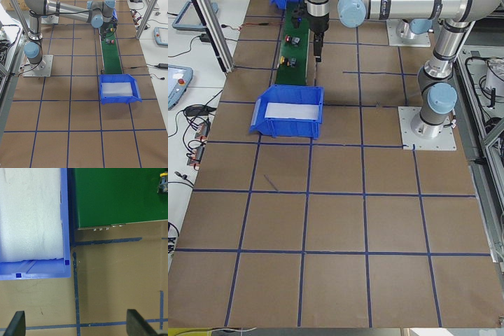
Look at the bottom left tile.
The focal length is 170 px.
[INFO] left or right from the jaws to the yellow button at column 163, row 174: right
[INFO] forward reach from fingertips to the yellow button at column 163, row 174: 218 millimetres
